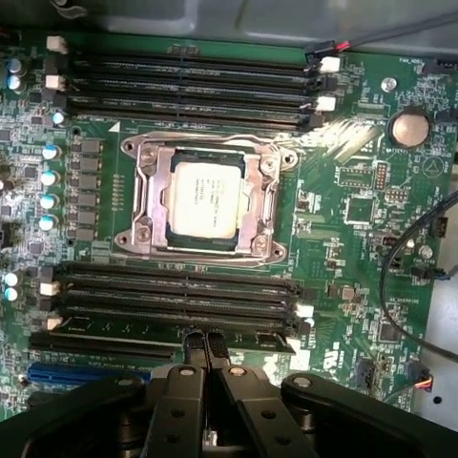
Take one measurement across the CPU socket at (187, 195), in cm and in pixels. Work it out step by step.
True span ≈ 8.3 cm
Edge pixels: (135, 192), (277, 202)
Span in pixels = √((277 - 135)² + (202 - 192)²) = 142 px
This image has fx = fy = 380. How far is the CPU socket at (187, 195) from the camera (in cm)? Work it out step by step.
Distance = focal length · true span / span in pixels = 380 · 8.3 / 142 = 22.2 cm
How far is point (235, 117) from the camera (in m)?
0.21
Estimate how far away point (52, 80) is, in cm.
20.2
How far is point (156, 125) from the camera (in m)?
0.22
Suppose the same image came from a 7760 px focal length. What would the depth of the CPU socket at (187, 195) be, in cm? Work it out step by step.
Distance = focal length · true span / span in pixels = 7760 · 8.3 / 142 = 453.6 cm
